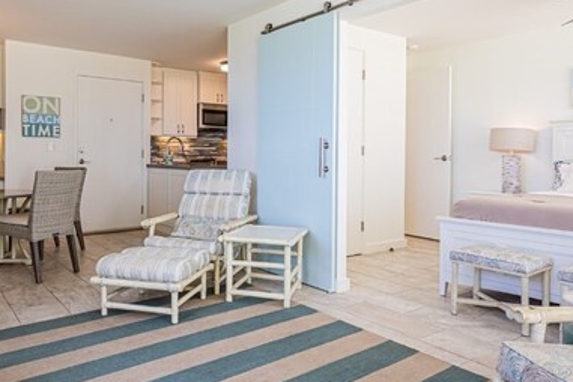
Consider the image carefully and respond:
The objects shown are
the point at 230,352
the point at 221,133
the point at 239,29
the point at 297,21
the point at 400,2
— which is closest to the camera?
the point at 230,352

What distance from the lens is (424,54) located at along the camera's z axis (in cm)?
587

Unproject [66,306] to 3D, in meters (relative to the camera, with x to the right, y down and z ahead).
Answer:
(-1.48, 0.77, 2.95)

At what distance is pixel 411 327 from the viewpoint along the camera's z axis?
2.87m

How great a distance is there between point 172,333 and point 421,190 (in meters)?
4.05

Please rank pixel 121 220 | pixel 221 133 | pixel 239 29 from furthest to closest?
pixel 221 133
pixel 121 220
pixel 239 29

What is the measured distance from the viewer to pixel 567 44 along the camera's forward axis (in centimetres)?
477

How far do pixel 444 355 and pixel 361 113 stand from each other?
281cm

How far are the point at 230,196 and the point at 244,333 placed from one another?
1.42 meters

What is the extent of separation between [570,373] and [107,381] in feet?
5.70

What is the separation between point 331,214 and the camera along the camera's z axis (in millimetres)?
3455

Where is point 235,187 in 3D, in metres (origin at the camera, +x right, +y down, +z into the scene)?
(-0.44, -0.04, 3.83)

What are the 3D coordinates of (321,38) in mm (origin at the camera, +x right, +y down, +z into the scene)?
(254, -1166, 3435)

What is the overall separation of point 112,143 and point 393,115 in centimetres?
349

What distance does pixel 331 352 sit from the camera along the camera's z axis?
2452 mm

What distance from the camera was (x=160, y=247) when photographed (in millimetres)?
3183

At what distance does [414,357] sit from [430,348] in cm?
17

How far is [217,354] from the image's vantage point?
2.35 m

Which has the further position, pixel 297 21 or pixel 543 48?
pixel 543 48

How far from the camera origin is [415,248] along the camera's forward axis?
526 cm

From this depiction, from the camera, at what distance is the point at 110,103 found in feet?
18.5

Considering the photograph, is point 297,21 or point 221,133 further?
point 221,133

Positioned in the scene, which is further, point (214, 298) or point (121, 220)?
point (121, 220)
